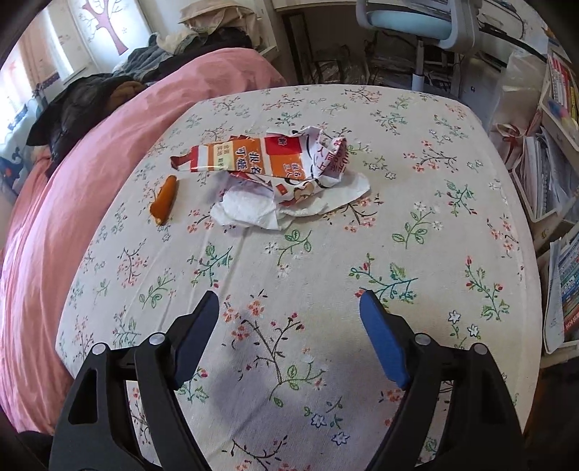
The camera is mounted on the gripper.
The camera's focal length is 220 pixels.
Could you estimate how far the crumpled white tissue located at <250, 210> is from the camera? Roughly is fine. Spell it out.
One hundred sixty-seven millimetres
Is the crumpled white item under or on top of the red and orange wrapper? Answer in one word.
Under
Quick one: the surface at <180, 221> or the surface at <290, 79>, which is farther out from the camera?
The surface at <290, 79>
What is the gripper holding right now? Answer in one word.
Nothing
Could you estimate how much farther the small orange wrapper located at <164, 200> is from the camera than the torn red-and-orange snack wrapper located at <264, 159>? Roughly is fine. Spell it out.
Twenty-nine millimetres
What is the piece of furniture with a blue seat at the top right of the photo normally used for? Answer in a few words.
Sitting on
